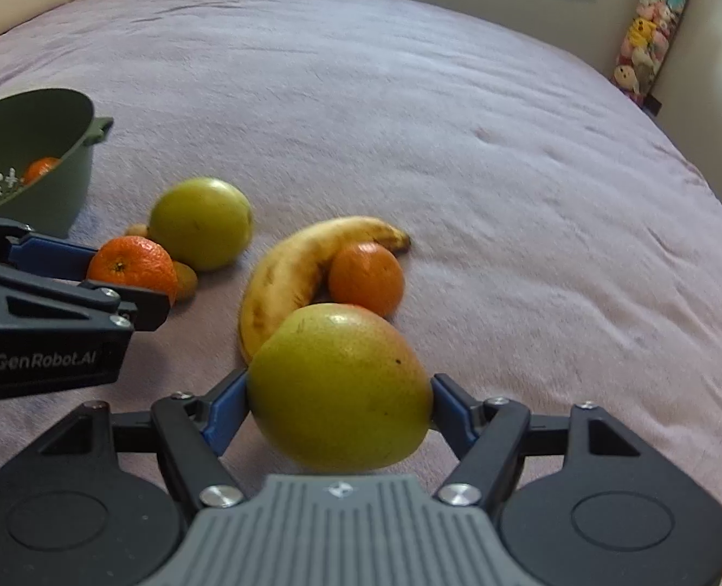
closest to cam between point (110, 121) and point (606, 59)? Point (110, 121).
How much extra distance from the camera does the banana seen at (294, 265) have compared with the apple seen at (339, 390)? 127mm.
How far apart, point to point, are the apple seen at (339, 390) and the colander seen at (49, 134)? 371mm.
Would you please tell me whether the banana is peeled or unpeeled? The banana is unpeeled.
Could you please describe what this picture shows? Two robotic grippers are handling fruit over a pale cloth-covered surface, with a banana, more fruit and a green container nearby.
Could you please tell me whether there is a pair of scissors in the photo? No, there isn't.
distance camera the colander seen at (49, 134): 276mm.
